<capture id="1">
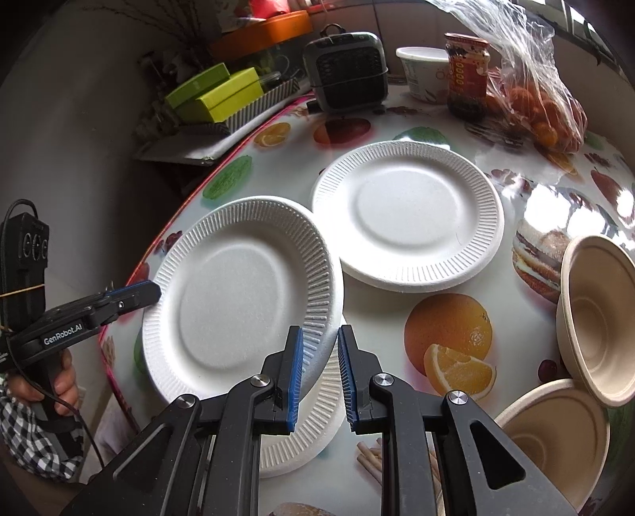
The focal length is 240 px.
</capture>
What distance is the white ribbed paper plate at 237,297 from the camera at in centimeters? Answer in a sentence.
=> I'd estimate 16.7 cm.
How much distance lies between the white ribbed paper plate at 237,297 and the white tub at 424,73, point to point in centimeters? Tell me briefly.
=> About 40.6 cm, straight-line.
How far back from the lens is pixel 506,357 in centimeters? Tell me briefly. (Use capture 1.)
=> Maybe 12.4 cm.
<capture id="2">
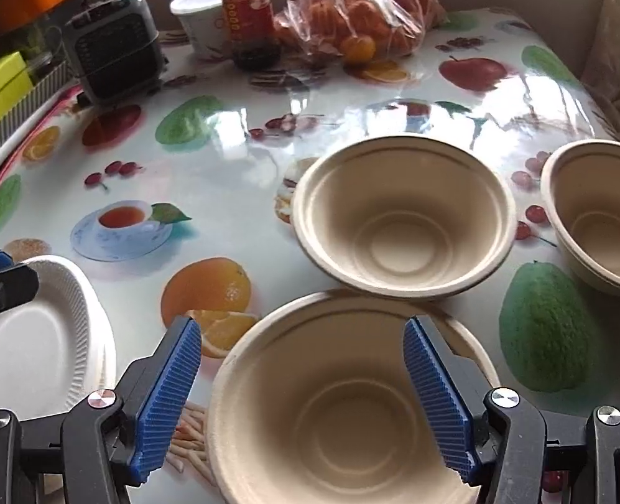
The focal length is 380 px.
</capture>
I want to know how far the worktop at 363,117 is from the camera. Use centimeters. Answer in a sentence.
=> It's about 34.8 cm away.
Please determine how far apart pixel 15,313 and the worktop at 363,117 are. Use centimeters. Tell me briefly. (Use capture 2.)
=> approx 35.6 cm
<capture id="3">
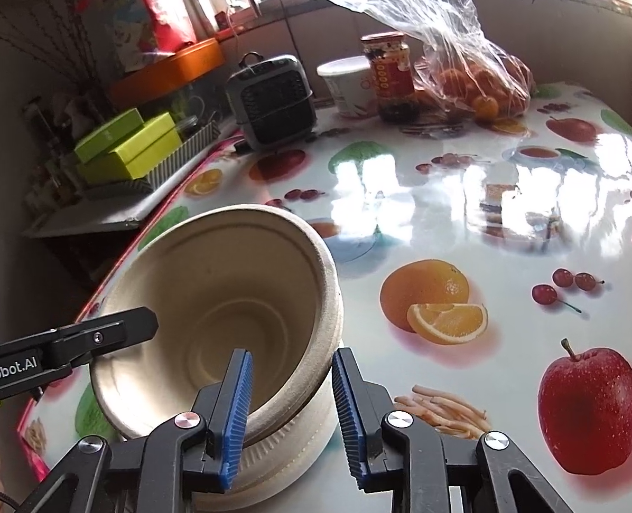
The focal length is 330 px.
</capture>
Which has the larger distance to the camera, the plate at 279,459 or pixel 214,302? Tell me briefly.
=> pixel 214,302
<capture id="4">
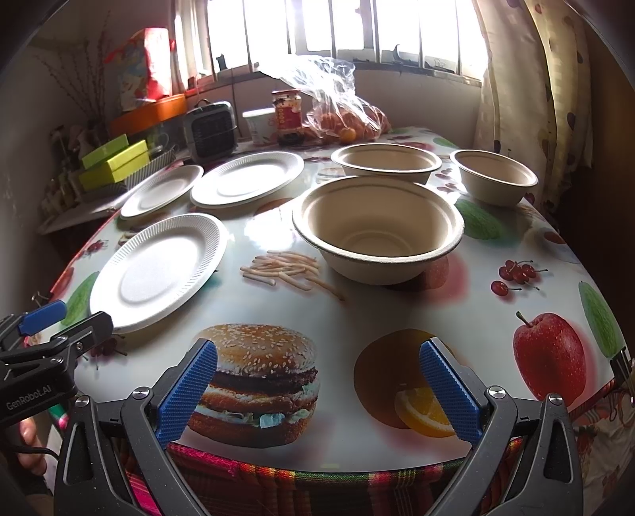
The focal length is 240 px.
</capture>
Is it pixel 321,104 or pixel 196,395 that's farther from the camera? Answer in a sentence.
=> Pixel 321,104 is further away.
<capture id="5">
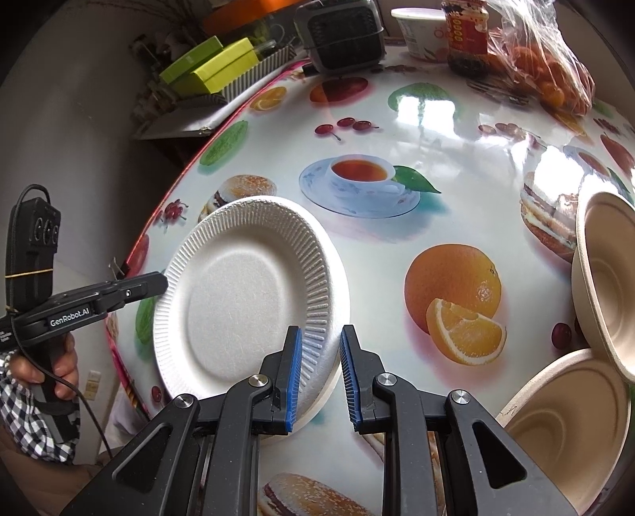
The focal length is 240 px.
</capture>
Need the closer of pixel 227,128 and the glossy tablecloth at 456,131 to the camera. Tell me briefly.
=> The glossy tablecloth at 456,131.
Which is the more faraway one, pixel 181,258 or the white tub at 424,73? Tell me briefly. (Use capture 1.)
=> the white tub at 424,73
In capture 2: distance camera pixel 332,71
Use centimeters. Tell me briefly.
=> 41.3 cm or so.
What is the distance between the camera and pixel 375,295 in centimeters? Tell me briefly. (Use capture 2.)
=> Maybe 18.0 cm.
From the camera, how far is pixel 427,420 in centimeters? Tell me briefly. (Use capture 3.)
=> Close to 15.9 cm.
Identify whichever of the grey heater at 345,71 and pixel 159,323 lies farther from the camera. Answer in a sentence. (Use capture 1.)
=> It's the grey heater at 345,71.
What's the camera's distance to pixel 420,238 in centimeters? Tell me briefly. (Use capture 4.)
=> Approximately 20.4 cm.
